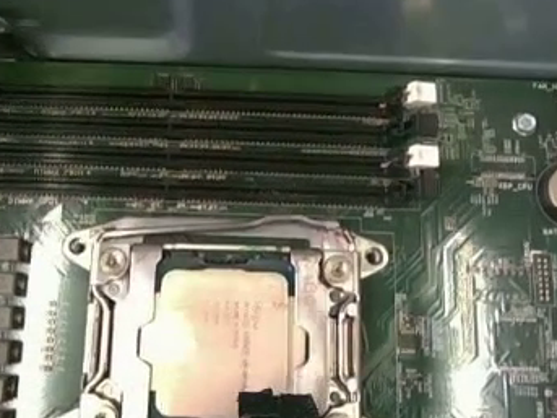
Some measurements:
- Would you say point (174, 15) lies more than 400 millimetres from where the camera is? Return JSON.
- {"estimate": false}
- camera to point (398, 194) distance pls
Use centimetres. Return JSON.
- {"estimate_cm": 20.5}
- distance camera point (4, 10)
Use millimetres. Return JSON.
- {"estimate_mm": 190}
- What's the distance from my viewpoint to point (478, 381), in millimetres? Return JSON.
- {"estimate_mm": 207}
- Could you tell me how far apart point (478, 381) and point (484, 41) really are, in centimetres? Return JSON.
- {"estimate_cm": 10.7}
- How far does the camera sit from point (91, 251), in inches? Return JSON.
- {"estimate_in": 8.0}
